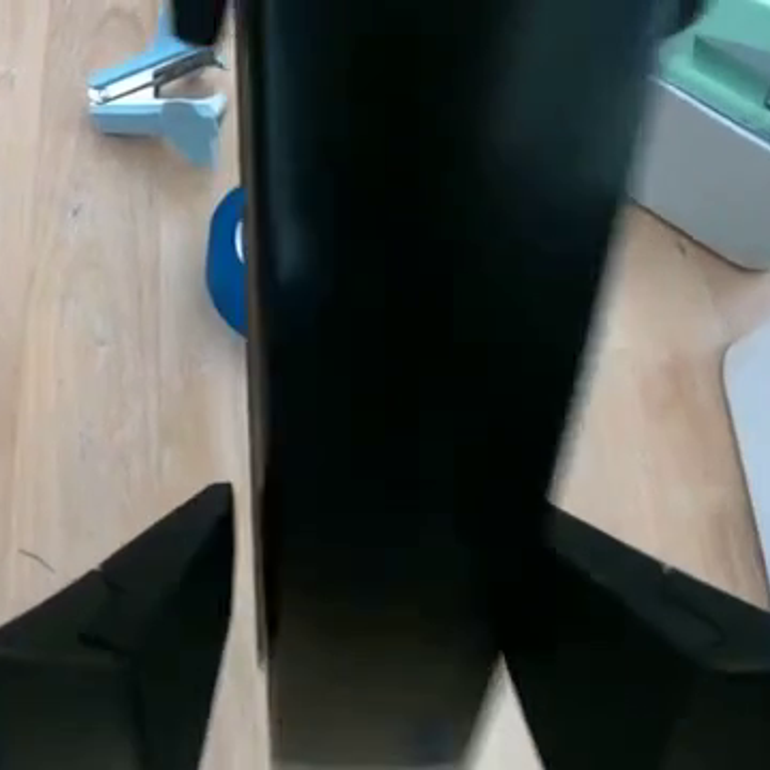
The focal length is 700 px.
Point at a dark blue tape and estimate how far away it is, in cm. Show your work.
Pixel: (227, 289)
Endpoints: (223, 200), (227, 324)
Apparent size = √((227 - 223)² + (324 - 200)²) = 124 px
True size ≈ 4.4 cm
Depth = focal length · true size / apparent size = 700 · 4.4 / 124 = 24.8 cm
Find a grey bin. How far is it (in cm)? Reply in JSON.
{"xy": [760, 199], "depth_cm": 26.7}
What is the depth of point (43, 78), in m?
0.283
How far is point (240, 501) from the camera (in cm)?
23.4
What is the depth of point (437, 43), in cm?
5.1
